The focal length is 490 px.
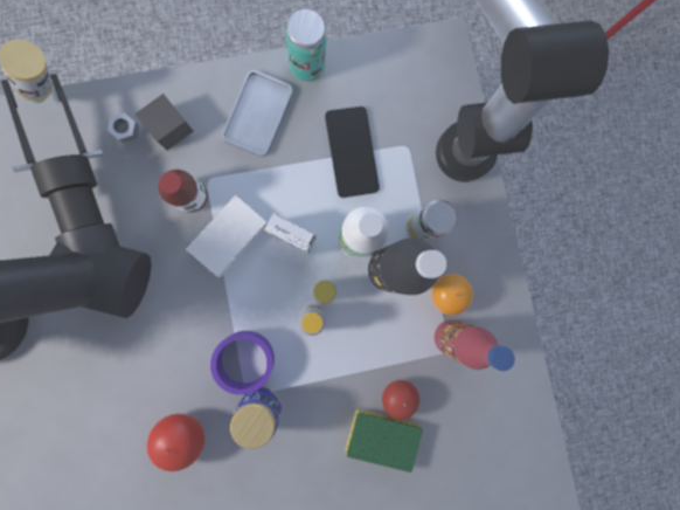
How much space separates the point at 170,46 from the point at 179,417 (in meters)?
1.344

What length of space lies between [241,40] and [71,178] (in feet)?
3.764

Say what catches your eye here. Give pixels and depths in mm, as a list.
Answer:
- tray (257, 114): 827 mm
- sponge (383, 440): 787 mm
- bottle (182, 191): 719 mm

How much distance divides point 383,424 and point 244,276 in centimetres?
32.8

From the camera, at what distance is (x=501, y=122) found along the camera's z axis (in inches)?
24.46

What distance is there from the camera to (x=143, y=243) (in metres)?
0.810

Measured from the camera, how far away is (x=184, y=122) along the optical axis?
0.769m

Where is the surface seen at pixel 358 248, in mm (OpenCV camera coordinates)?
(26, -9, 681)

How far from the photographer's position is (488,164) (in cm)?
81.1

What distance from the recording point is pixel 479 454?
2.693ft

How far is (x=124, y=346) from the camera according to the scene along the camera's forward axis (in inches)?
31.50

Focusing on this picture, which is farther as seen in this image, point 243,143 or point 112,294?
point 243,143

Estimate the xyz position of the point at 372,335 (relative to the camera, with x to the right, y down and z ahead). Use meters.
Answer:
(0.055, 0.134, 0.821)

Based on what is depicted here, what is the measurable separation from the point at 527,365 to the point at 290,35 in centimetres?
65.3

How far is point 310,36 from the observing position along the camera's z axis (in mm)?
710

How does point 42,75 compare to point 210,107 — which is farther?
point 210,107

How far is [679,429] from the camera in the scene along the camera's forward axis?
1.687 metres

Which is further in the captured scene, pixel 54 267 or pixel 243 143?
pixel 243 143
